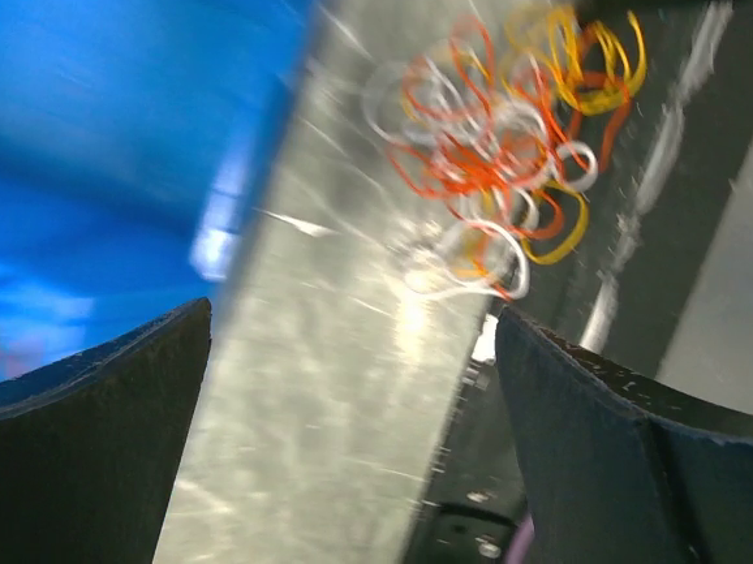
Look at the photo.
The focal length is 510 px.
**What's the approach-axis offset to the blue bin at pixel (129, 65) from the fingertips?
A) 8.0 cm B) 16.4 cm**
B

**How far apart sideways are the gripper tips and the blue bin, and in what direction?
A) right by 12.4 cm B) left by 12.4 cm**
B

